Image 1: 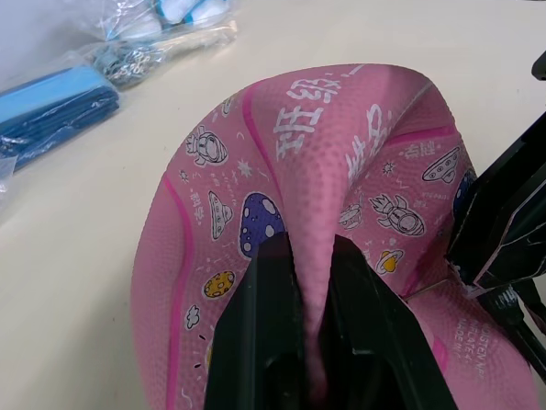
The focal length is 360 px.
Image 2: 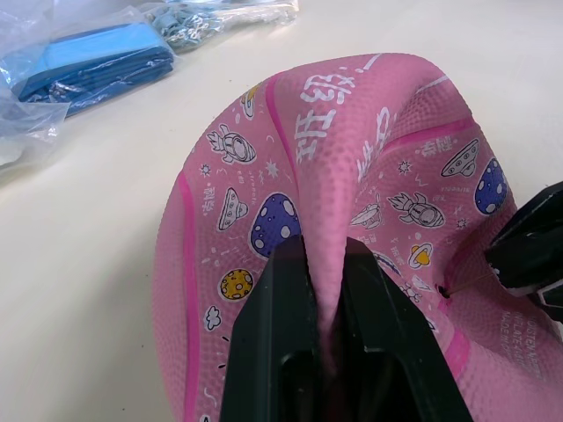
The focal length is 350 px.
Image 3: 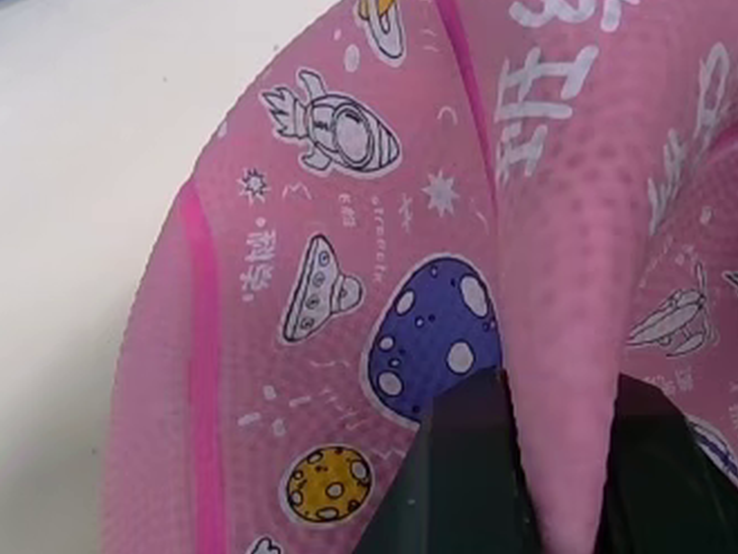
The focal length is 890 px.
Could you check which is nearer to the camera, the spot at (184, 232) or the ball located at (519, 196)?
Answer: ball located at (519, 196)
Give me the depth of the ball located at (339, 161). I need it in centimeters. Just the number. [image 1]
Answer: 7.1
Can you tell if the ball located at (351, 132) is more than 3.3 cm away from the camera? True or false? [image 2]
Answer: True
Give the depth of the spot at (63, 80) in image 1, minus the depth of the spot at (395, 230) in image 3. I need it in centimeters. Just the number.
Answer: 33.0
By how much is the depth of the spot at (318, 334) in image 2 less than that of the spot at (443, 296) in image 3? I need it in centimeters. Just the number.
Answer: 5.3
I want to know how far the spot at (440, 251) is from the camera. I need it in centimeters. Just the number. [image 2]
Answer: 14.8
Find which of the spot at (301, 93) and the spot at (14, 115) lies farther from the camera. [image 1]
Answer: spot at (14, 115)
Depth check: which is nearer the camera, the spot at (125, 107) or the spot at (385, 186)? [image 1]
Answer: spot at (385, 186)
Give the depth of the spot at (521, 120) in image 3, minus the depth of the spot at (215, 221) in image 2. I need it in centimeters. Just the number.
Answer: -4.5
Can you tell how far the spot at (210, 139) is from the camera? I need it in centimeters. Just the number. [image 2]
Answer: 13.6
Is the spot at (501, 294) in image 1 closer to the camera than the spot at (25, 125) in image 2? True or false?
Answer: True
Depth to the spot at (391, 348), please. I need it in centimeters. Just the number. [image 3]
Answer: 11.5
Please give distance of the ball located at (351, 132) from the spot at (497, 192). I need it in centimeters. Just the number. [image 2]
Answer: 10.1
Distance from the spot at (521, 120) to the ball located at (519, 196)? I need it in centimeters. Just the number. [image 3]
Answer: 0.8
